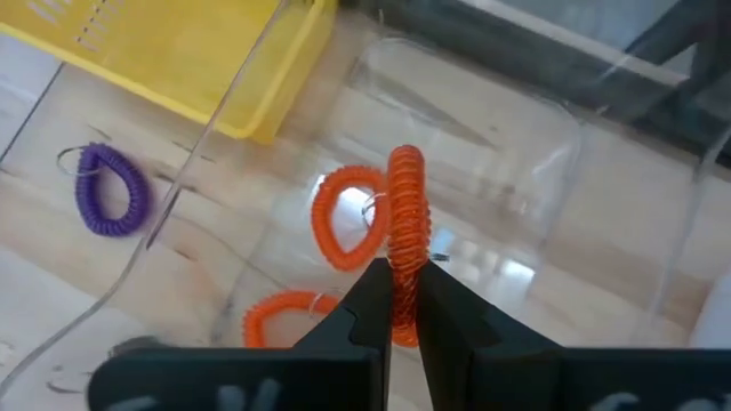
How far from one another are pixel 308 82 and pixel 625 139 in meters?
0.190

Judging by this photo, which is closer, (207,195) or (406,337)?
(406,337)

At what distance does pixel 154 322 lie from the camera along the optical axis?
0.207 meters

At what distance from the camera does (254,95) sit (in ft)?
0.729

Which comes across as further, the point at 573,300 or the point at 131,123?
the point at 131,123

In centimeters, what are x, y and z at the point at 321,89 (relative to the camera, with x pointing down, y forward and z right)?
(-7.2, 22.7, -2.8)

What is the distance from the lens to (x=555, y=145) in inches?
8.48

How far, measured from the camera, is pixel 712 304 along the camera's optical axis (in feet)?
0.648

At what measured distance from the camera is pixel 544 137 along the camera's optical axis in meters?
0.216

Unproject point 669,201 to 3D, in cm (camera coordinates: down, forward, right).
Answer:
(-0.4, 20.7, 17.0)

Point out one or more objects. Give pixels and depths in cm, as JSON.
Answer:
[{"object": "orange-red keychain", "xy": [407, 228], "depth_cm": 10.2}]

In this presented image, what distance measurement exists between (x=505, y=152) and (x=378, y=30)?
10.9 centimetres

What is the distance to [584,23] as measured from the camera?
0.703 feet

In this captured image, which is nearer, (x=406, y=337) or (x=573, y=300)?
(x=406, y=337)

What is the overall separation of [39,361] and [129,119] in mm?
147

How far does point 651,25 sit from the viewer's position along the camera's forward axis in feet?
0.690

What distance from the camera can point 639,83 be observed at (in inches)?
7.70

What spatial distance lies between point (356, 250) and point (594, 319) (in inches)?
5.25
